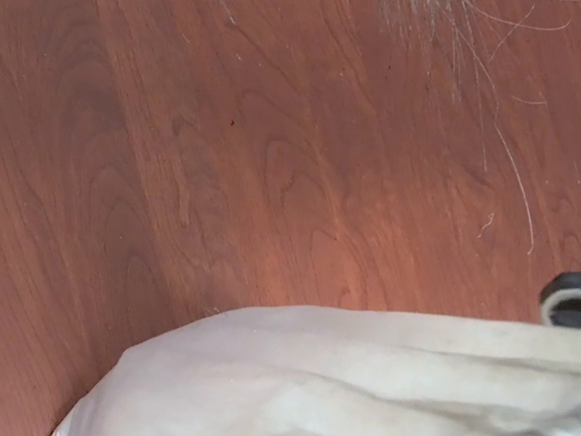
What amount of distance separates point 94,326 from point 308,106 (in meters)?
0.24

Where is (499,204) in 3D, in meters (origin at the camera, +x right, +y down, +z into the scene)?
(0.182, -0.006, 0.511)

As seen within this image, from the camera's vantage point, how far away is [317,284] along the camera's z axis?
1.370ft

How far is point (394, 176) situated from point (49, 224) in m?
0.28

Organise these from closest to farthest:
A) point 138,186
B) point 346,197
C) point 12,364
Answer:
point 12,364, point 138,186, point 346,197

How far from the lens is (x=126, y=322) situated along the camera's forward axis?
347 mm

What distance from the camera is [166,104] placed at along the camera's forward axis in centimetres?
40.1

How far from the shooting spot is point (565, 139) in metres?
0.56

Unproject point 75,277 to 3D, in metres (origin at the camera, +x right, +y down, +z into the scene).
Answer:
(-0.148, 0.038, 0.340)

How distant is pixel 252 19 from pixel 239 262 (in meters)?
0.19

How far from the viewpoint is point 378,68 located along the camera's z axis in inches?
19.34

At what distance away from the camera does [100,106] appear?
37.9 cm

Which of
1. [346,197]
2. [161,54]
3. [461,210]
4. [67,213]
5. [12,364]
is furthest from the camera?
[461,210]

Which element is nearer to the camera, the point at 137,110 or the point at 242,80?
the point at 137,110

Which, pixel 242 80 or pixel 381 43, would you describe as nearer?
pixel 242 80

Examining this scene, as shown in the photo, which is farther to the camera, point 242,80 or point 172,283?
point 242,80

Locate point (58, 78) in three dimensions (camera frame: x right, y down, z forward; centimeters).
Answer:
(-16.6, -9.1, 37.1)

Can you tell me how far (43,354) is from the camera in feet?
1.04

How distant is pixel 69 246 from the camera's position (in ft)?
1.13

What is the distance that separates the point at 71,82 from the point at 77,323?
0.16 metres

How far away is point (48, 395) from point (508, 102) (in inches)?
18.41

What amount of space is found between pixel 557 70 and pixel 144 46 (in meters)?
0.40

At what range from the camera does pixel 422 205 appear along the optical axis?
0.48 meters
